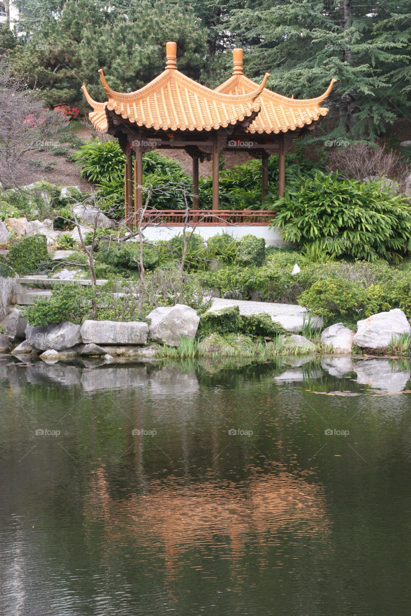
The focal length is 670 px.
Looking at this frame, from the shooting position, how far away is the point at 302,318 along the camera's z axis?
531 inches

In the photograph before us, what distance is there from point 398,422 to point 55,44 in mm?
31328

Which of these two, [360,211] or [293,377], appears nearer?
[293,377]

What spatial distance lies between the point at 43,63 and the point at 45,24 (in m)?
2.28

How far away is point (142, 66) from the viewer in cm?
3083

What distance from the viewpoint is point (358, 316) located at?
44.6 feet

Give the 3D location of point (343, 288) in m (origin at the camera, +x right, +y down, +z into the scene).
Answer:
(2.71, -0.37, 13.27)

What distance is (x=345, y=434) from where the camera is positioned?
24.9ft

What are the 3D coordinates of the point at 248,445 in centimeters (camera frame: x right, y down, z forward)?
(46, 148, 725)

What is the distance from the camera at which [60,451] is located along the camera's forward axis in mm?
7031

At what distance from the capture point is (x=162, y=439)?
7.44 m

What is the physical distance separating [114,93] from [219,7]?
59.9ft

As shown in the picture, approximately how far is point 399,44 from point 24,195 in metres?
14.2

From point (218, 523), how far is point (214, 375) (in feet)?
18.6

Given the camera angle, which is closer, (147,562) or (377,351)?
(147,562)

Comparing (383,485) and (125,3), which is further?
(125,3)

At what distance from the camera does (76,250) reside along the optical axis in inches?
750

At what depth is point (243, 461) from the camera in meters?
6.72

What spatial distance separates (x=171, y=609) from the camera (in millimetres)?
4098

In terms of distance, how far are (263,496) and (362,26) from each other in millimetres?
23652

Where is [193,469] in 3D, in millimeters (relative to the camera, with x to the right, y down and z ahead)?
(-111, 1554, 6484)

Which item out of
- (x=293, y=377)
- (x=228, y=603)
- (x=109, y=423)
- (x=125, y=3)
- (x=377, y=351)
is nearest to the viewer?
(x=228, y=603)

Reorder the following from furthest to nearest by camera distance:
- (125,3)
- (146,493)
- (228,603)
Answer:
1. (125,3)
2. (146,493)
3. (228,603)
